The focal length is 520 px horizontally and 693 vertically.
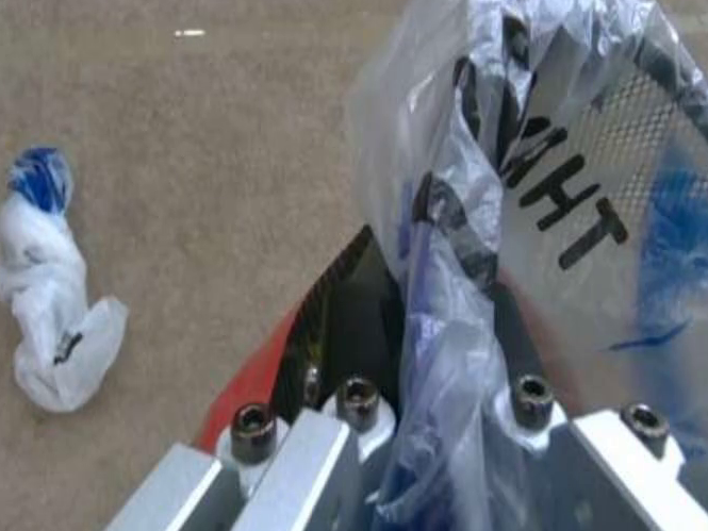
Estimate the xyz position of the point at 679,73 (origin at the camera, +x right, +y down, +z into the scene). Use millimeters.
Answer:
(105, -46, 165)

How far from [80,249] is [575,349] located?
1.346ft

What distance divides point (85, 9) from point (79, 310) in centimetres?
31.1

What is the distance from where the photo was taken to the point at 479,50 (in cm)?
12.2

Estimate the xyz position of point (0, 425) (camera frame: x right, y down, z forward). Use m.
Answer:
(-0.257, 0.087, 0.380)

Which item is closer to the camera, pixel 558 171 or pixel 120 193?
pixel 558 171

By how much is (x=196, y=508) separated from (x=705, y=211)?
0.625 ft

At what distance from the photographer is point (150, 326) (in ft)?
1.462

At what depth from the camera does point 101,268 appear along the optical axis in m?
0.454

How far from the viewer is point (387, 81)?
13.9 cm

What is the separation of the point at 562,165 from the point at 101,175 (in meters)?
0.441

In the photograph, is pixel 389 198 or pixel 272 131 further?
pixel 272 131

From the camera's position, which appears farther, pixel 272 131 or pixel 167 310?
pixel 272 131

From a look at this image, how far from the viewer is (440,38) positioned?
12.9cm

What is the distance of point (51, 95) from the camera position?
515mm

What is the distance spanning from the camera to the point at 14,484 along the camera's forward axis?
36.6 cm

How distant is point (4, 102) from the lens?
1.627ft
